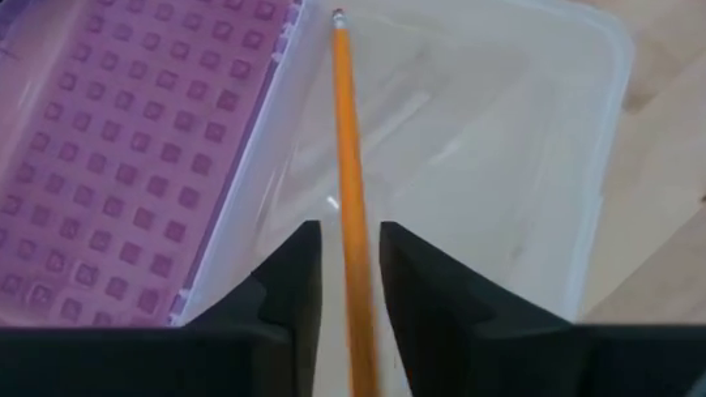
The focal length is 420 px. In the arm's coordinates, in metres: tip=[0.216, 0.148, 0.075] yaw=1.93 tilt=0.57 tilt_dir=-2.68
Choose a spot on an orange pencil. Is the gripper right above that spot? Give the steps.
Orange pencil: at (360, 355)
Spot straight below the gripper: (353, 242)
Offset right in the picture ≈ 0.001 m
Offset up in the picture ≈ -0.023 m
Picture right, in the arm's axes = (cos(yaw), sin(yaw)) = (cos(1.93), sin(1.93)) = (-0.352, 0.936)
Picture up, in the arm's axes = (-sin(yaw), cos(yaw)) = (-0.936, -0.352)
Move = offset right × picture right + offset up × picture up = 0.001 × (-0.352, 0.936) + (-0.023) × (-0.936, -0.352) = (0.021, 0.009) m
Goal = tip + move = (0.216, 0.148) + (0.021, 0.009) = (0.237, 0.157) m
Distance to move = √(0.021² + 0.009²) = 0.023 m
Lined up (within 0.02 m)? 0.023 ≥ 0.02, so no
